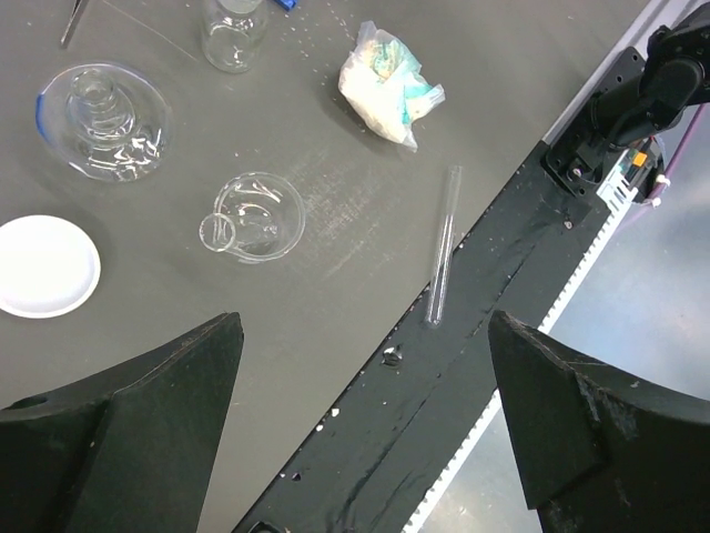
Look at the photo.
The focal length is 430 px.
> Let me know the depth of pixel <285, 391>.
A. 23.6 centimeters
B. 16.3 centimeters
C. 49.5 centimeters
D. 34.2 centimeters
D
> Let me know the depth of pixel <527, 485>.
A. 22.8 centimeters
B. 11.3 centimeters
B
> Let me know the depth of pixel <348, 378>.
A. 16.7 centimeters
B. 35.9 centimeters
B
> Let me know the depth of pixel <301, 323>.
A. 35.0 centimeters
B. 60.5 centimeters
A
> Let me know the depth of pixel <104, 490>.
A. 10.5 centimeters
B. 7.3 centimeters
B
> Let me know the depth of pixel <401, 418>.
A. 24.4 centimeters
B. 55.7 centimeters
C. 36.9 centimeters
C
